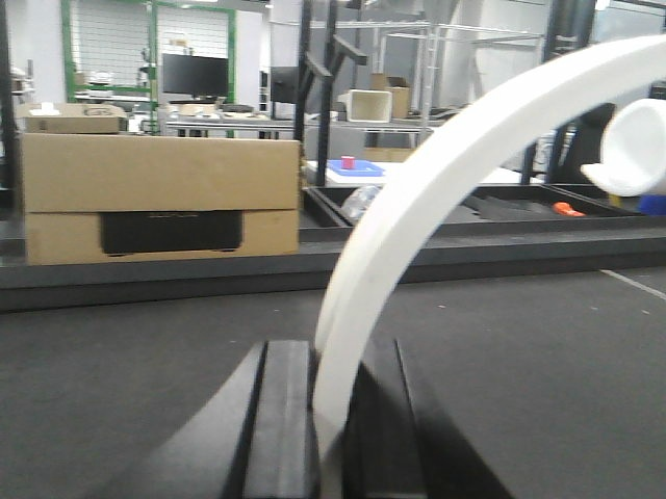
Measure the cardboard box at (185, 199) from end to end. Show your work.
True size ≈ 46.8 cm
Opposite edges: (24, 199), (298, 199)
Apparent size = 298 − 24 = 274 px
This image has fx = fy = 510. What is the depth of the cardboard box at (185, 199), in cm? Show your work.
Distance from the camera = focal length × true size ÷ apparent size = 510 × 46.8 ÷ 274 = 87.1 cm
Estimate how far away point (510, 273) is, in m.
1.181
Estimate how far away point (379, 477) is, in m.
0.070
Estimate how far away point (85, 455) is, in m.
0.573
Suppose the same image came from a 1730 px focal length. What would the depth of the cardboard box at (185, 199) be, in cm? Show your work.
Distance from the camera = focal length × true size ÷ apparent size = 1730 × 46.8 ÷ 274 = 295.5 cm
